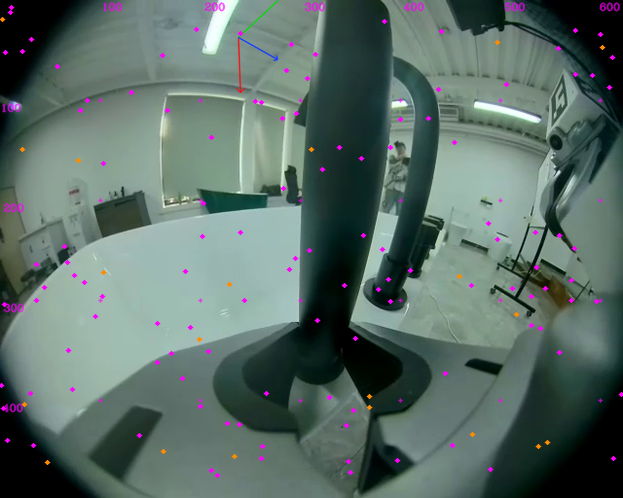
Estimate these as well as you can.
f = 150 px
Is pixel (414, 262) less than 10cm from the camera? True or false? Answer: false
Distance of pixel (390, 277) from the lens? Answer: 16.1cm
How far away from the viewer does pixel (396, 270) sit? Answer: 15.5cm
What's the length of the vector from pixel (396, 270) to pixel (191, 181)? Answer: 341.2cm
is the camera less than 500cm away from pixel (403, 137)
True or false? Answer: true
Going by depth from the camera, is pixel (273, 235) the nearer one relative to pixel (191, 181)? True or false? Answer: true
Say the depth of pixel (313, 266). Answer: 7.3cm
